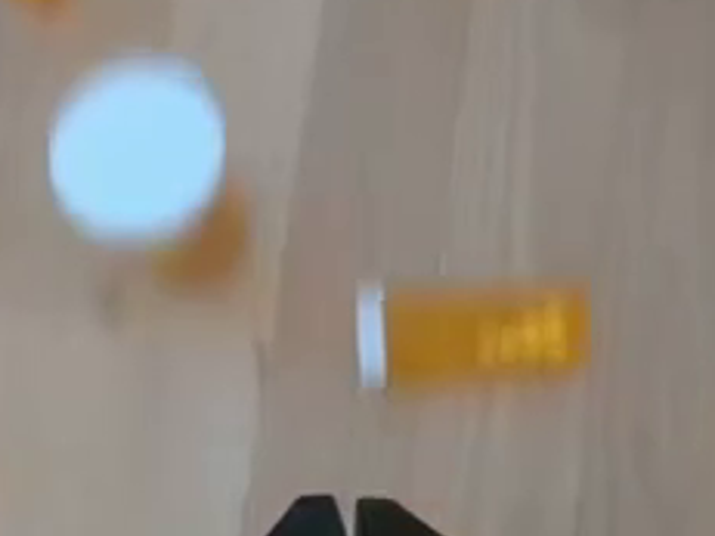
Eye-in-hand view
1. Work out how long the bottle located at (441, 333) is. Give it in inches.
About 2.6 in
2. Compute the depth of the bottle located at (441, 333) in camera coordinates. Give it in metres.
About 0.287 m
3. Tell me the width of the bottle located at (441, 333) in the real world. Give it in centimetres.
About 2.6 cm
